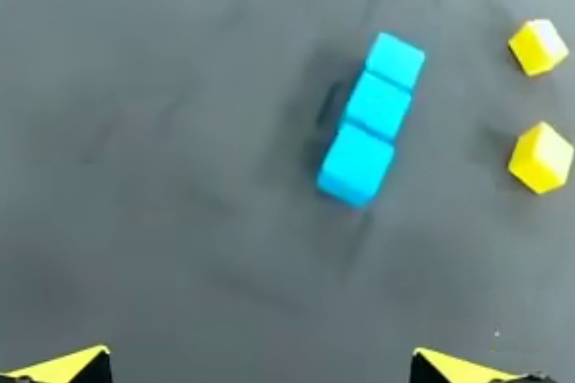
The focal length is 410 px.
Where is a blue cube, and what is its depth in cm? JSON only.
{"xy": [360, 157], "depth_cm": 20.8}
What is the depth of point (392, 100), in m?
0.216
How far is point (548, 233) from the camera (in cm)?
23.0
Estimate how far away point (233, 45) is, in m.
0.255
